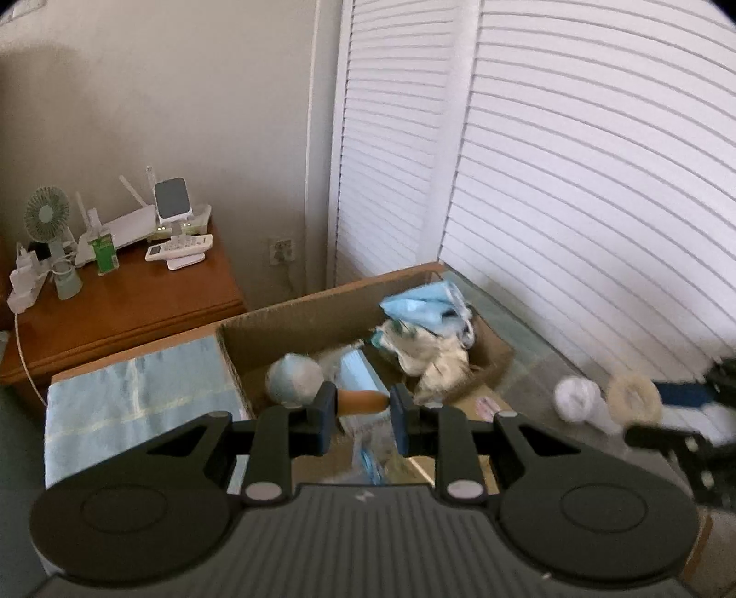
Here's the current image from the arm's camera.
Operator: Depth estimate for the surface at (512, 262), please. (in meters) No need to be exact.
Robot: 0.43 meters
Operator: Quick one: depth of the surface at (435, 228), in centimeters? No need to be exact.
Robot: 54 centimeters
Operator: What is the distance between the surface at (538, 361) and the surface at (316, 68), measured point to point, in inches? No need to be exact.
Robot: 31 inches
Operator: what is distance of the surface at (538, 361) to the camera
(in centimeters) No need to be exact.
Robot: 36 centimeters
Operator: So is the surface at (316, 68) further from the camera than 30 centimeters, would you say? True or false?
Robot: true
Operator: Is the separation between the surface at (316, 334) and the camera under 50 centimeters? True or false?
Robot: true
